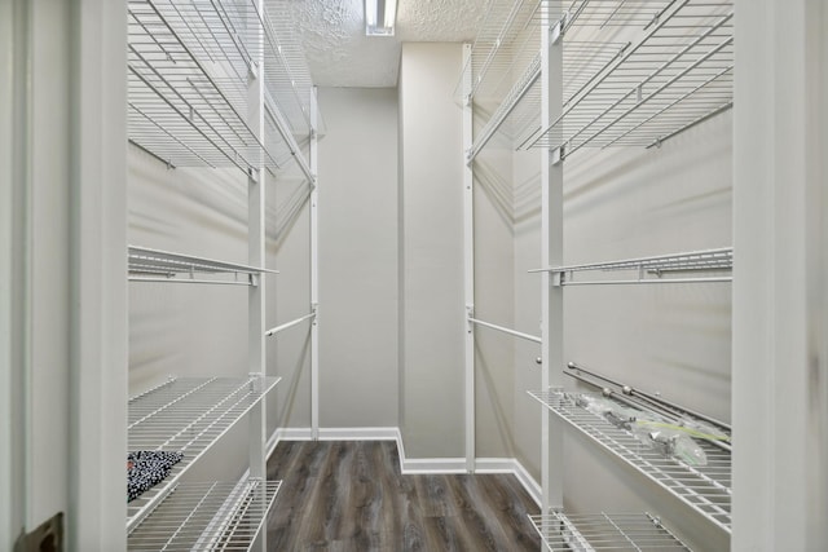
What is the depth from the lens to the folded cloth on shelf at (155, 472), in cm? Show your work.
Edge pixels: (127, 458), (182, 458)
Real size across the view ≈ 13.0 cm
Apparent size = 182 − 127 = 55 px
Focal length ≈ 400 px
Distance from the camera = focal length × real size / apparent size = 400 × 13.0 / 55 = 94.5 cm
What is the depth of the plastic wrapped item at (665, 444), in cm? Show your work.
Edge pixels: (636, 420), (707, 463)
Real size across the view ≈ 17.8 cm
Apparent size = √((707 − 636)² + (463 − 420)²) = 83 px
Distance from the camera = focal length × real size / apparent size = 400 × 17.8 / 83 = 85.8 cm
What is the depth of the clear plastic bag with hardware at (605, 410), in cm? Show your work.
Edge pixels: (575, 396), (634, 425)
Real size across the view ≈ 18.4 cm
Apparent size = √((634 − 575)² + (425 − 396)²) = 66 px
Distance from the camera = focal length × real size / apparent size = 400 × 18.4 / 66 = 111.5 cm
